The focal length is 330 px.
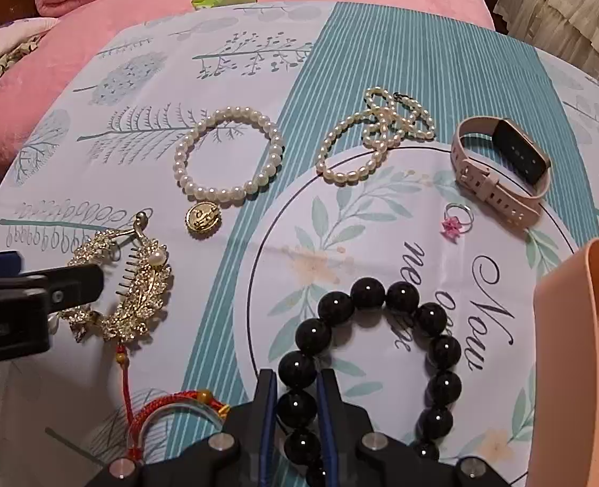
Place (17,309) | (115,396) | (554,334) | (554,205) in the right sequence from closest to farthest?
(17,309) < (554,334) < (115,396) < (554,205)

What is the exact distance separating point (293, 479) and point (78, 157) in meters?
0.275

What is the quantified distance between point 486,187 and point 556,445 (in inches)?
5.33

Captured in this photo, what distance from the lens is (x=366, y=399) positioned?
127mm

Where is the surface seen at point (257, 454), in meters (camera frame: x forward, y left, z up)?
(0.070, 0.011, -0.053)

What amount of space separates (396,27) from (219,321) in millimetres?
308

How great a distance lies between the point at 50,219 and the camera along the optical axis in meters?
0.193

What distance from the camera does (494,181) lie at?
150mm

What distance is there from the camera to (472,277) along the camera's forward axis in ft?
0.482

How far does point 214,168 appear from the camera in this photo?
19.0 cm

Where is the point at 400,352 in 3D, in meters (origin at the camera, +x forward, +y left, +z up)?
(0.134, -0.046, -0.048)

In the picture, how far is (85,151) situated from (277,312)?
0.702 feet

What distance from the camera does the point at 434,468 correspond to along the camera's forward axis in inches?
2.45

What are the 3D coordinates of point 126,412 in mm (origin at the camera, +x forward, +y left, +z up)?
(130, 88, -82)

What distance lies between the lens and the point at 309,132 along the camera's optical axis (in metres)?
0.197

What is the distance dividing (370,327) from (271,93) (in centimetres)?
17.4

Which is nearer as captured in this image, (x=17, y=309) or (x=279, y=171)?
(x=17, y=309)

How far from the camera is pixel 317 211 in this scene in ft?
0.557

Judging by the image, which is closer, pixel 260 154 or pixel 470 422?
pixel 470 422

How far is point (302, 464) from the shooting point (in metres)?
0.108

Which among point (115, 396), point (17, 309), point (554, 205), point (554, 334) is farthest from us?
point (554, 205)

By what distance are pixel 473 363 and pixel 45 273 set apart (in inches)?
7.81

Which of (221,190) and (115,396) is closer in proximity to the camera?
(115,396)
